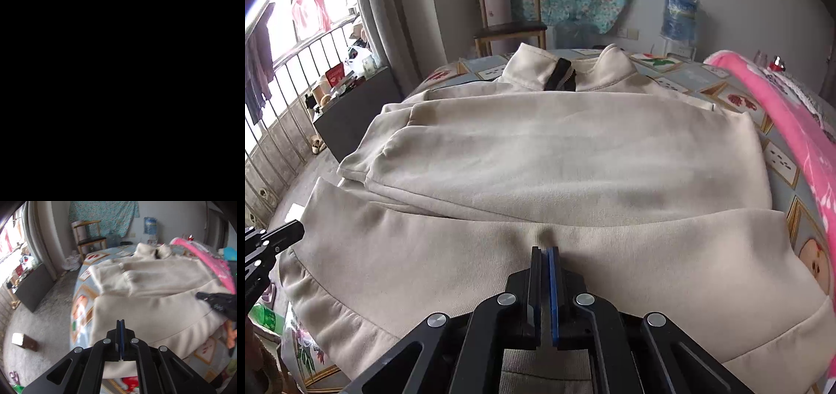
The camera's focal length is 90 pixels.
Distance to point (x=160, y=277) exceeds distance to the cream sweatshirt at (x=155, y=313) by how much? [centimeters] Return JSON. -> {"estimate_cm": 6.9}
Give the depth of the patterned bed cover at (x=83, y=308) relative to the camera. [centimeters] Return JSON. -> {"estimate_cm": 21.0}
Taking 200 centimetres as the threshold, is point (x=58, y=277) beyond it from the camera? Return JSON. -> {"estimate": false}
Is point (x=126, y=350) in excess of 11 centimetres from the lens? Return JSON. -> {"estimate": false}
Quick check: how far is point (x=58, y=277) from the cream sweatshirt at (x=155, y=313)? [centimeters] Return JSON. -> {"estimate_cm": 152.5}
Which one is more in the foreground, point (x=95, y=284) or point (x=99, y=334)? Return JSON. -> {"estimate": "point (x=99, y=334)"}
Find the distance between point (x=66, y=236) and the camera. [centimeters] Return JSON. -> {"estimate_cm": 111.4}
